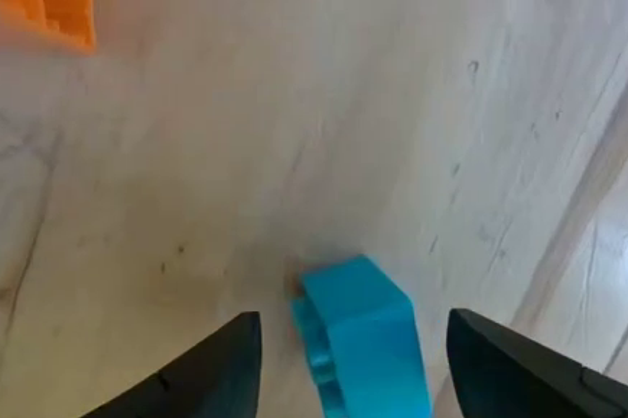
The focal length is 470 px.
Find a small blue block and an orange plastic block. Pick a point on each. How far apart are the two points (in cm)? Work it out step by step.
Small blue block: at (352, 314), depth ≈ 10.3 cm
Orange plastic block: at (41, 23), depth ≈ 9.0 cm
Gap in the image plane ≈ 8.4 cm
Depth gap = 10.3 - 9.0 = 1.3 cm
Straight-line distance = √(gap in the image plane² + depth gap²) = √(8.4² + 1.3²) = 8.5 cm
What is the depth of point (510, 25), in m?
0.119
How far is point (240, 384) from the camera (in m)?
0.085
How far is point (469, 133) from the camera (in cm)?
12.5
